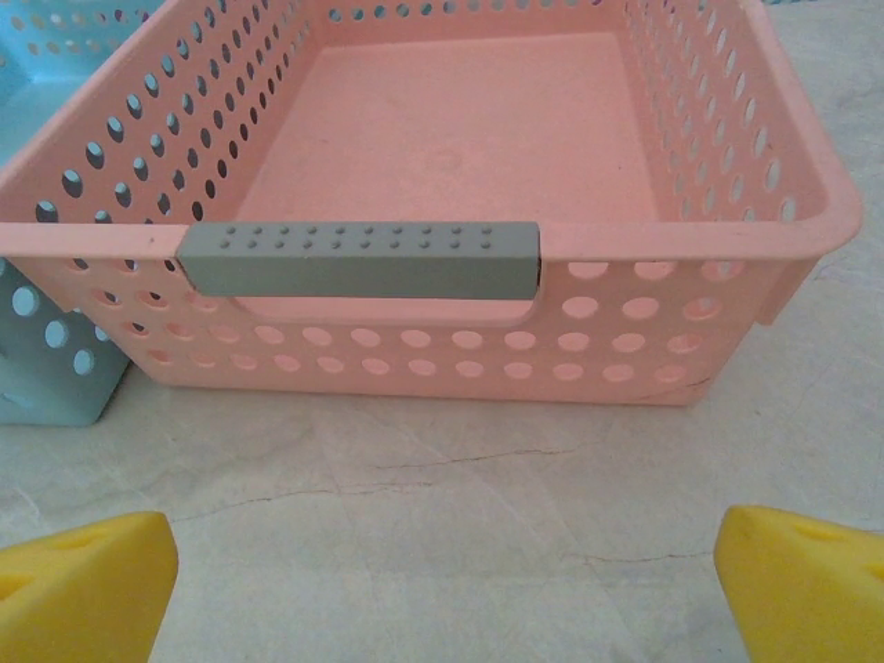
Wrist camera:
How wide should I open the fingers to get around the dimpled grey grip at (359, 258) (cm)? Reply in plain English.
Just about 1.6 cm.
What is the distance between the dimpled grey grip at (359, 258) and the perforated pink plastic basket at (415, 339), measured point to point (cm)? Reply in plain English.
About 4.2 cm apart.
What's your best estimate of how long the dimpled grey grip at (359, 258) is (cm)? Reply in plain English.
Roughly 7.9 cm.
